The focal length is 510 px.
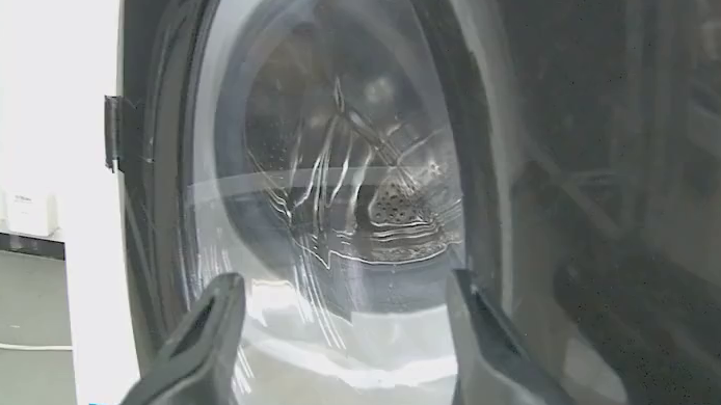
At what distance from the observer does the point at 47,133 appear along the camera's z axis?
100.9 centimetres

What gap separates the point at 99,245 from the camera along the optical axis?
1.586ft

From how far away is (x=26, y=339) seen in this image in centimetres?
84.9

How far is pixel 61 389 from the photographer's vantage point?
74.8 cm

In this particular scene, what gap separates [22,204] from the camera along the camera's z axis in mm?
1048
